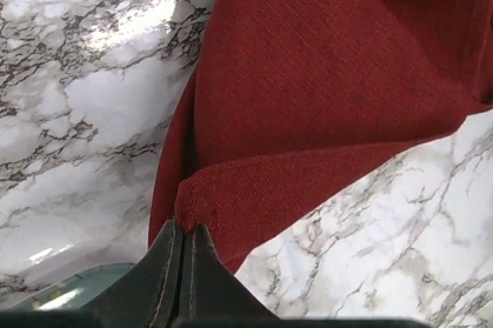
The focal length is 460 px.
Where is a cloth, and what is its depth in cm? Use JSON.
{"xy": [350, 52], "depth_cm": 24.8}
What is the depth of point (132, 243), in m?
0.268
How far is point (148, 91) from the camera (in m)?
0.258
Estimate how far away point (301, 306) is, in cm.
32.9
